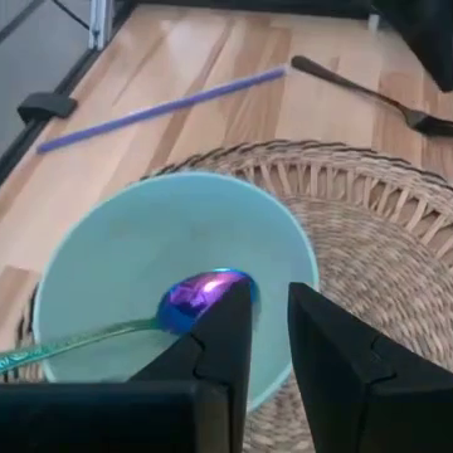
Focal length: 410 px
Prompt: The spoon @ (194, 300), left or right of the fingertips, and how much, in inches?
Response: Left: 1.3 inches.

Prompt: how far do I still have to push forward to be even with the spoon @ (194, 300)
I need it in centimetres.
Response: Around 12.0 centimetres.

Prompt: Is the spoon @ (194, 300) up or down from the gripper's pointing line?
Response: Down.

